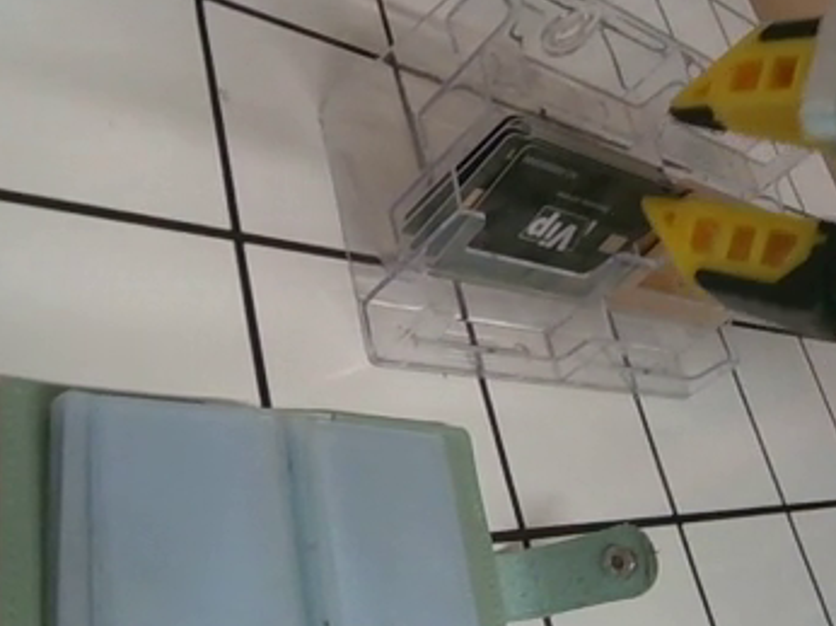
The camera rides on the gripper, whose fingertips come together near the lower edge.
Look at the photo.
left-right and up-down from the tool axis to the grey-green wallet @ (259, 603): Left: 31 millimetres, then down: 110 millimetres.
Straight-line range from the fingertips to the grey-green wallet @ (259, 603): 156 millimetres.
